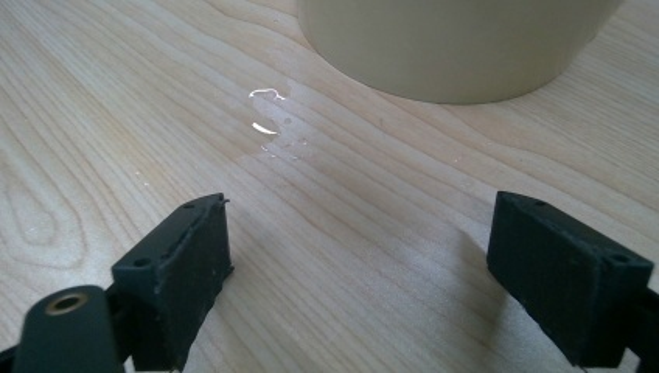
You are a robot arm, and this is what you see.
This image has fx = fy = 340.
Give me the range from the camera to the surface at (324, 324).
0.094 m

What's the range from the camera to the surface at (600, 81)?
0.139 m

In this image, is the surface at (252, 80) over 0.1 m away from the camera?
yes

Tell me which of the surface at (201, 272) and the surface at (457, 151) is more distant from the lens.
the surface at (457, 151)

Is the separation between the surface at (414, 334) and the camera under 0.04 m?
no

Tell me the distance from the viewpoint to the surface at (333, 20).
0.126 m

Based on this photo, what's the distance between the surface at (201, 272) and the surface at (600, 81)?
0.167 m

